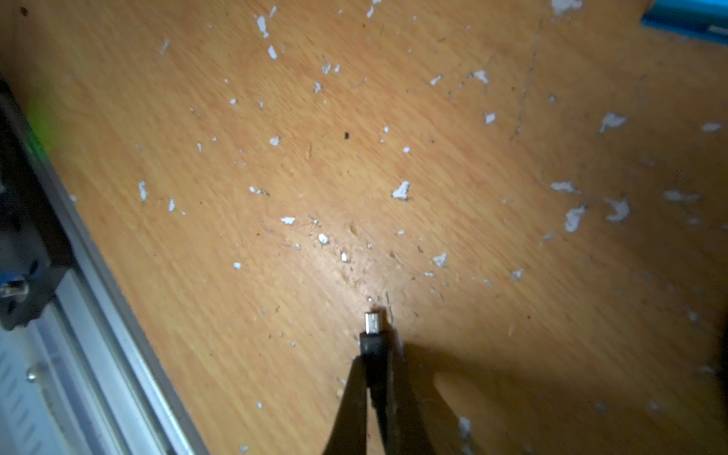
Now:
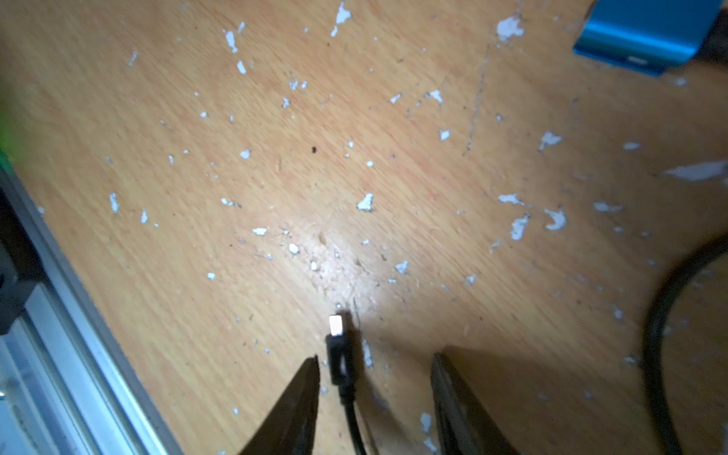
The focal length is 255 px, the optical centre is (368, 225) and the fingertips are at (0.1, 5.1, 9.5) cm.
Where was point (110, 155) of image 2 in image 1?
[140, 143]
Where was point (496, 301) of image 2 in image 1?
[546, 299]
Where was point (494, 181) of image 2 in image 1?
[546, 168]
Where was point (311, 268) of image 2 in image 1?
[342, 259]
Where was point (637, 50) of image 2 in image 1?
[721, 17]
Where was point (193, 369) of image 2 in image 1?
[217, 360]
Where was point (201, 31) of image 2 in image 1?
[232, 17]
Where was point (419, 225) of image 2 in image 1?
[459, 214]
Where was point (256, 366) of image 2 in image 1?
[281, 359]
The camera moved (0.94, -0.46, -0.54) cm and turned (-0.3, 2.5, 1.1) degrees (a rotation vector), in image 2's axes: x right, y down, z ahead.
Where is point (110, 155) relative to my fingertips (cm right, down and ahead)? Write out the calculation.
Match in image 1: (140, 143)
Lens distortion: small, but non-square pixels can throw off triangulation
Depth ≈ 14.9 cm
Right of the camera ≈ -15.2 cm
Down from the camera ≈ -3.8 cm
Offset = (right, down, depth) − fingertips = (-15.2, -3.8, 14.9) − (0.1, 5.1, 9.5) = (-15.3, -8.9, 5.4) cm
Between the fingers? no
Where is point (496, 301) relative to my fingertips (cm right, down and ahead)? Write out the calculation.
Match in image 1: (546, 299)
Lens distortion: small
With the camera's turn undone = (546, 299) rotated by (0.3, -2.5, -1.1) degrees = (531, 292)
Parallax in x = 531 − 496 = 35 px
Pixels from centre = 531 − 368 = 163 px
Depth = (focal length × move right − pixels from centre × move ahead) / parallax = (255 × 0.94 − 163 × (-0.54)) / 35 = (239.7 − (-88.02)) / 35 = 327.72 / 35 = 9.4 cm
Right of the camera ≈ 4.7 cm
Down from the camera ≈ 2.6 cm
Offset = (right, down, depth) − fingertips = (4.7, 2.6, 9.4) − (0.1, 5.1, 9.5) = (4.6, -2.5, -0.1) cm
Between the fingers? no
